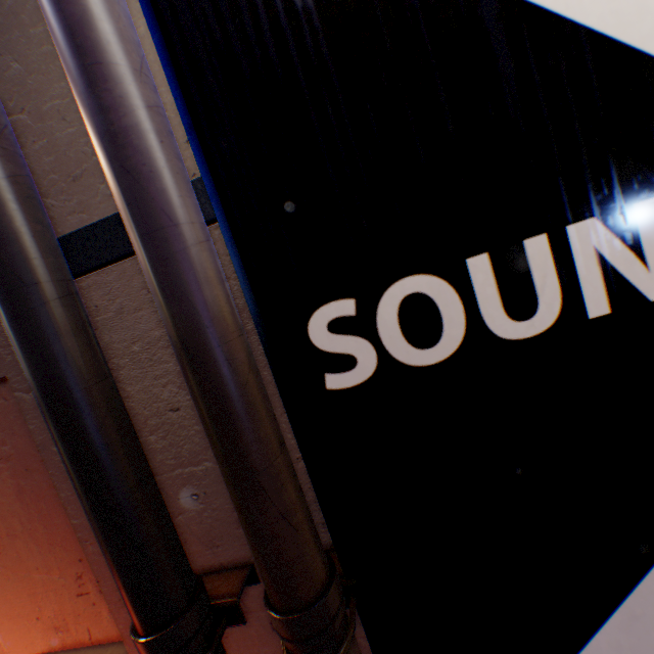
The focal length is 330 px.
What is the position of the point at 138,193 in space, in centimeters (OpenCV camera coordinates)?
(-48, -34, 83)

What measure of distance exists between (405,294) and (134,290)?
1.03m

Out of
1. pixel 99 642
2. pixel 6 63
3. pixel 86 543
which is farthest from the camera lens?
pixel 99 642

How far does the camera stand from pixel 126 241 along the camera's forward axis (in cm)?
124

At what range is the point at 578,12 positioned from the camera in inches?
31.2

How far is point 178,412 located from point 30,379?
490 mm

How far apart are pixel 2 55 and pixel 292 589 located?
6.82 ft

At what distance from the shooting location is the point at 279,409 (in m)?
1.26

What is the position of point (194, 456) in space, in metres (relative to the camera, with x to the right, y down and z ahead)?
(-0.54, 0.53, 1.34)

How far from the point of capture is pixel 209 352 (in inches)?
34.3

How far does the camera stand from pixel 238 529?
1366 mm

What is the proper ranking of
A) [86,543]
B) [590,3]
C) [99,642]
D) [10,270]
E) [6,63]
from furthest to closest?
[99,642] > [86,543] > [6,63] > [10,270] > [590,3]

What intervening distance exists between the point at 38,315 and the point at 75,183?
0.60 m

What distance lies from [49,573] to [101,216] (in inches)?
83.8

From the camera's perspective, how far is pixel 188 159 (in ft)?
3.82

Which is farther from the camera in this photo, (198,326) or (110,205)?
(110,205)

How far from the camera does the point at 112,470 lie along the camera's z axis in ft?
3.28

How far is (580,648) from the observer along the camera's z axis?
3.39 feet

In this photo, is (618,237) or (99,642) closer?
(618,237)

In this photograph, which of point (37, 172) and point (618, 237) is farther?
point (37, 172)

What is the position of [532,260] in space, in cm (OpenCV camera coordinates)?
(56, -18, 89)

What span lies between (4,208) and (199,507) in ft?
4.07

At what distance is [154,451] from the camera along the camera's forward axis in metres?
1.36
